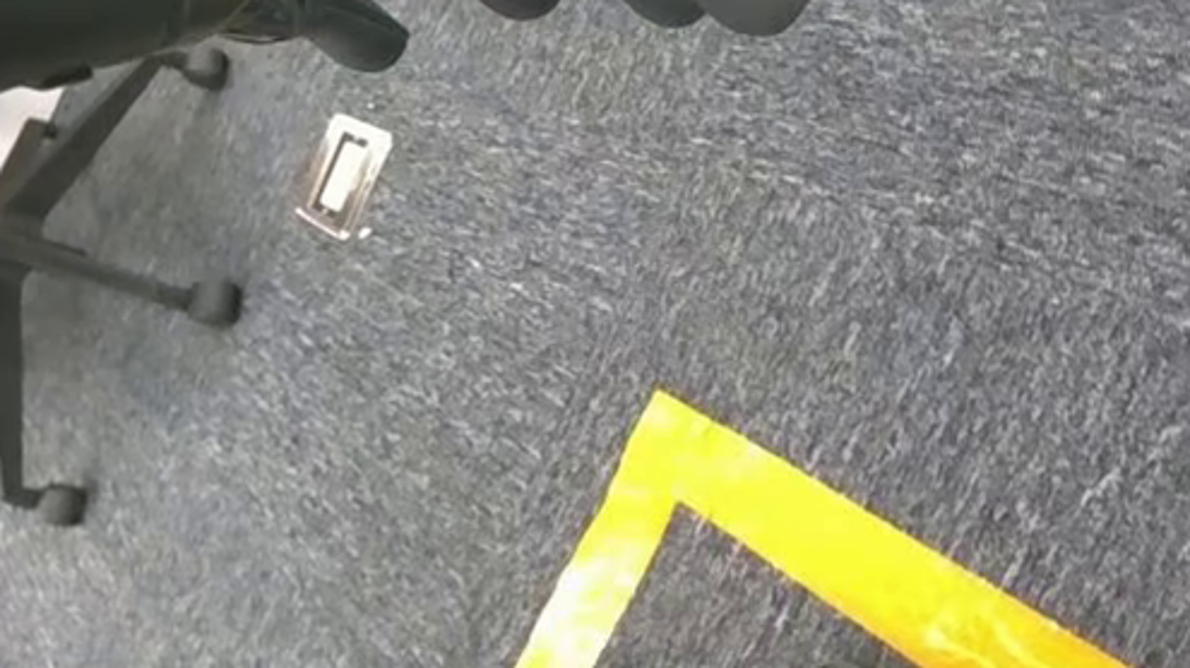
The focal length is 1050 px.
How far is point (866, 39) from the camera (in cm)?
59.3
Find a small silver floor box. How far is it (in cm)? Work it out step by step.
Pixel: (344, 174)
Edge pixels: (324, 231), (363, 122)
Size in the image = sqrt((363 - 324)^2 + (231 - 122)^2) = 116 px
Real size ≈ 9.8 cm
Distance from the camera = focal length * real size / size in the image = 1050 * 9.8 / 116 = 88.7 cm
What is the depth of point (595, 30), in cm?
72.9
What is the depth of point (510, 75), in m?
0.775
